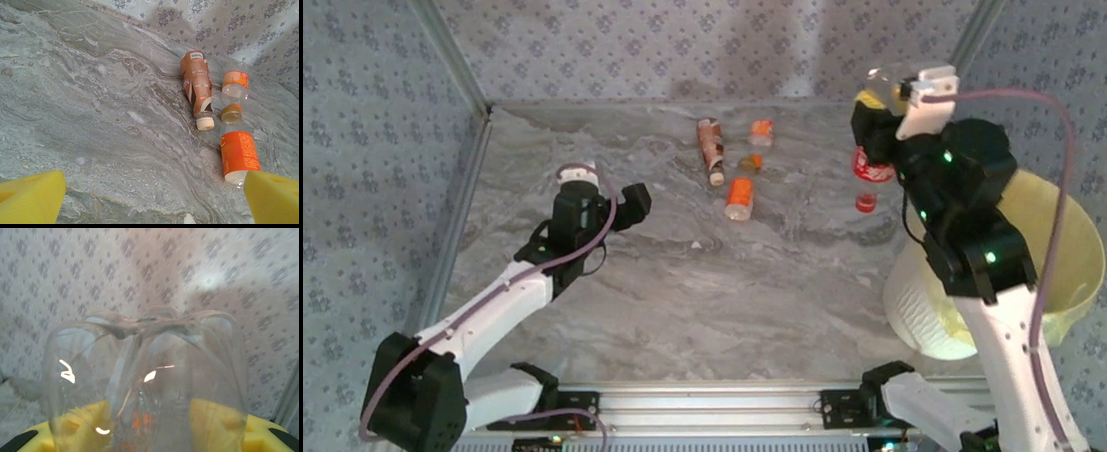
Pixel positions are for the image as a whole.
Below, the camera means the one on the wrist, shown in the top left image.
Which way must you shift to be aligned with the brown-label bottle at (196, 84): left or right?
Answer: Right.
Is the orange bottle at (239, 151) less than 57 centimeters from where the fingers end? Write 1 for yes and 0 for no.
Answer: 1
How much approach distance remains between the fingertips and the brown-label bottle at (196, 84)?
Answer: 281 millimeters.
